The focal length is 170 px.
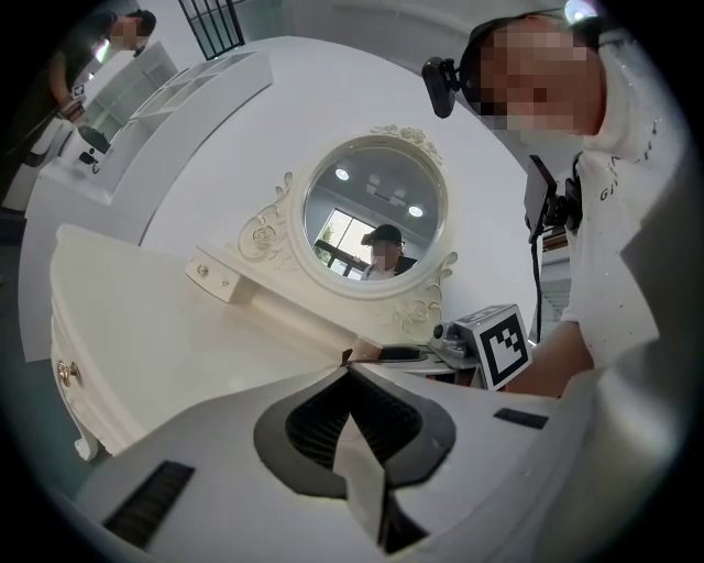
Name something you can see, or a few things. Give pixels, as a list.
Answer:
- mirror (374, 220)

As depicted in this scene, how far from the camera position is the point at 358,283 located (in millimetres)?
462

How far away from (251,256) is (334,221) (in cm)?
28.6

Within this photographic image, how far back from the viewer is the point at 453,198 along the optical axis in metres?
0.50

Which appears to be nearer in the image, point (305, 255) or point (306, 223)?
point (305, 255)

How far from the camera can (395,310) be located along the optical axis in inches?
18.03

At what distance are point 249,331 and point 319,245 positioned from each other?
1.076 ft

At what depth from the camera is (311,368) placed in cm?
26.9

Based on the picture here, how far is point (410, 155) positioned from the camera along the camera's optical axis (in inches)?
21.51

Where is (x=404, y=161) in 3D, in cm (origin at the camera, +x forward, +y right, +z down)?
(55.7, 20.7, -48.3)

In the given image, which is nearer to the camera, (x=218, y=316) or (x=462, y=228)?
(x=218, y=316)

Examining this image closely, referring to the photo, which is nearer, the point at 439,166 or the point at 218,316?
the point at 218,316

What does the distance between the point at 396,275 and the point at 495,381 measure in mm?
396

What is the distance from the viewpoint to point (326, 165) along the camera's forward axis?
0.51 m

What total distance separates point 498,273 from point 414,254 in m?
0.42

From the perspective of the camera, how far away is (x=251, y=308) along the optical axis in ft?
1.31

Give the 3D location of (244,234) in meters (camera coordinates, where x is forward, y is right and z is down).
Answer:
(0.450, -0.329, -0.148)

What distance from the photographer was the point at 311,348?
14.46 inches
